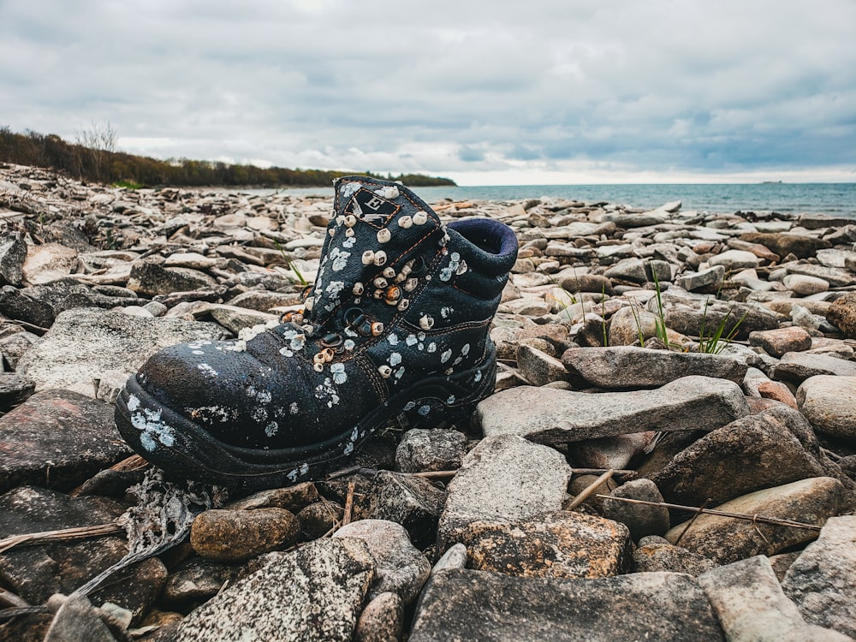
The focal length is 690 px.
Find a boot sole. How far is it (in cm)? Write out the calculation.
Pixel: (300, 460)
Endpoints: (136, 450), (490, 391)
Span in pixels = √((490 − 136)² + (450 − 391)²) = 359 px
Actual span ≈ 26.2 cm
Depth = focal length × actual span ÷ span in pixels = 690 × 26.2 ÷ 359 = 50.4 cm
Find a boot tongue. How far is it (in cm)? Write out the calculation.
Pixel: (371, 246)
Endpoints: (318, 325), (409, 190)
Span in pixels = √((409 − 318)² + (325 − 190)²) = 163 px
Actual span ≈ 13.1 cm
Depth = focal length × actual span ÷ span in pixels = 690 × 13.1 ÷ 163 = 55.5 cm
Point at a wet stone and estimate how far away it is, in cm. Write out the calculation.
Pixel: (737, 461)
Endpoints: (655, 482), (802, 444)
Span in pixels = √((802 − 655)² + (482 − 444)²) = 152 px
Actual span ≈ 10.7 cm
Depth = focal length × actual span ÷ span in pixels = 690 × 10.7 ÷ 152 = 48.6 cm
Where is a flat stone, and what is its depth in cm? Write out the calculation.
Pixel: (611, 409)
Endpoints: (475, 419), (745, 401)
Span in pixels = √((745 − 475)² + (419 − 401)²) = 271 px
Actual span ≈ 22.1 cm
Depth = focal length × actual span ÷ span in pixels = 690 × 22.1 ÷ 271 = 56.3 cm
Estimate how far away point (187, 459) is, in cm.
47.2
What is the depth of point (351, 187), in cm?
56.8
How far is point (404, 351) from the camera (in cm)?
56.9
